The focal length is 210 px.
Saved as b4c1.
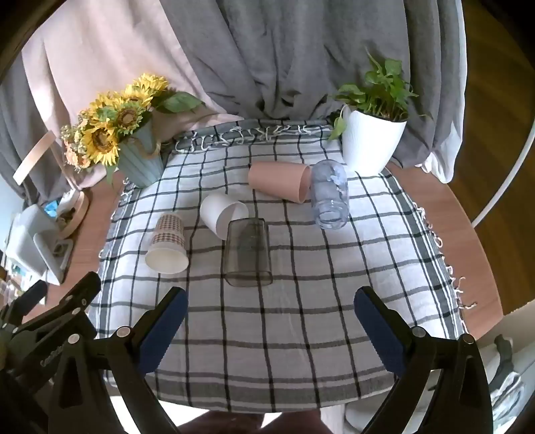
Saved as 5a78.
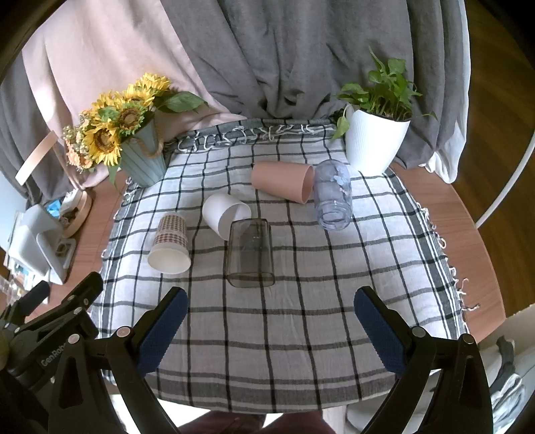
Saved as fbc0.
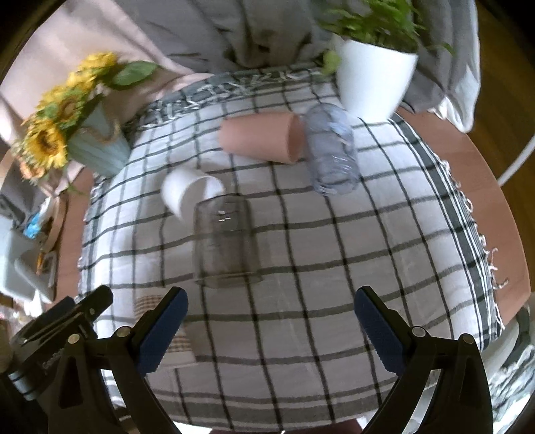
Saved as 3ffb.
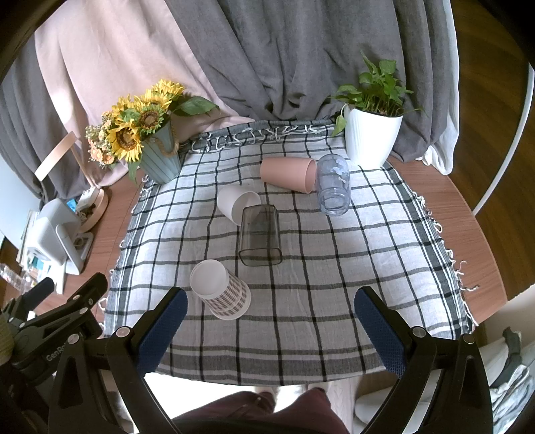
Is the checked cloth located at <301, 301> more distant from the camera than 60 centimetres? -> Nope.
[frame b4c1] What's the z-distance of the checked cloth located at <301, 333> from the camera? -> Approx. 26.1 centimetres.
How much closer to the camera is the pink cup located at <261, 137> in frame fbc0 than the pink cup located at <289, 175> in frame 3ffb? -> 15.0 centimetres.
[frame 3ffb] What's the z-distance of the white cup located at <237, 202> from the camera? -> Approx. 35.5 centimetres.
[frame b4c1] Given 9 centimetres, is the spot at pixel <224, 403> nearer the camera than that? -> Nope.
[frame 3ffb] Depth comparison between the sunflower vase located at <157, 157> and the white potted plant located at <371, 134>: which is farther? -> The sunflower vase.
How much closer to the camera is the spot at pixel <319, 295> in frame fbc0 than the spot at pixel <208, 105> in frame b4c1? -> 27.3 centimetres.
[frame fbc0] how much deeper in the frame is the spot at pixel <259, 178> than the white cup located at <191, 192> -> Approx. 6.9 centimetres.
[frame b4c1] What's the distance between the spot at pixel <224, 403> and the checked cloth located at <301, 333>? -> Approx. 15.5 centimetres.
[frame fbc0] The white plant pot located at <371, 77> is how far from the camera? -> Approx. 21.6 centimetres.
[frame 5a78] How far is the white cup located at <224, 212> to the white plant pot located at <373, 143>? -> Approx. 31.3 centimetres.
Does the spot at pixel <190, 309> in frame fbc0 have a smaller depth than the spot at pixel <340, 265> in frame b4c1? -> Yep.
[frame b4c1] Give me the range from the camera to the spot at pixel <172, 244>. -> Approx. 29.0 centimetres.
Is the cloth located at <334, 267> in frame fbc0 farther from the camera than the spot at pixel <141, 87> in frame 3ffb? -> Nope.
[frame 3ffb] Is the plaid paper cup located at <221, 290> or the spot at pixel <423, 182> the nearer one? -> The plaid paper cup located at <221, 290>.
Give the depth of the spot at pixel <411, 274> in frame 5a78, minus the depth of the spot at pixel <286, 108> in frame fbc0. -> -5.6 centimetres.
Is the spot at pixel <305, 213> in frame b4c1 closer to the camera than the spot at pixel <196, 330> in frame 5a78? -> Nope.
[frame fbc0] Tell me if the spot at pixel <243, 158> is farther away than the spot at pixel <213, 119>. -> Nope.
